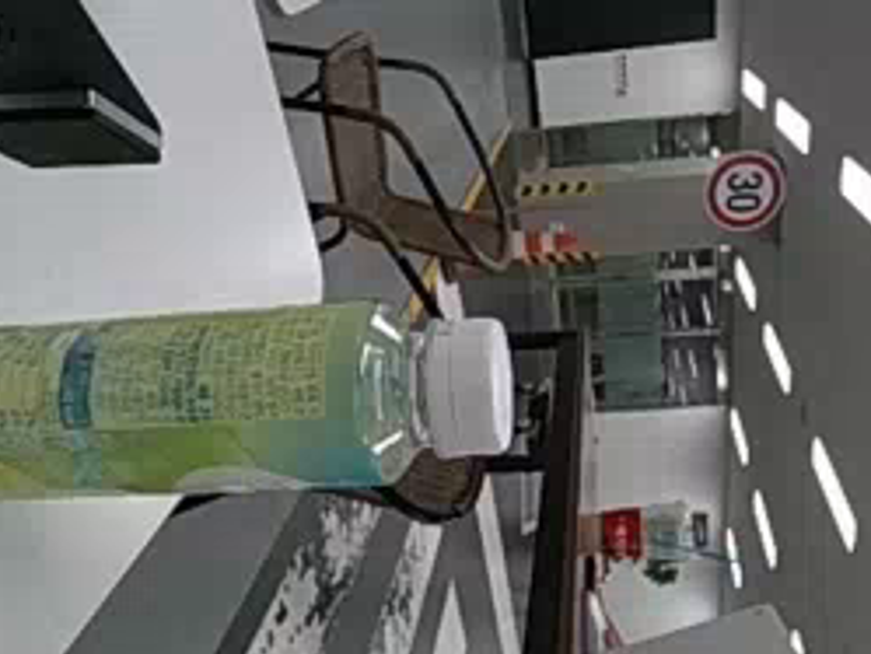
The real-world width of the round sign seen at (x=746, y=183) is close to 0.46 m.
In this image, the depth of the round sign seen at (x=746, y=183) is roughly 4.48 m.
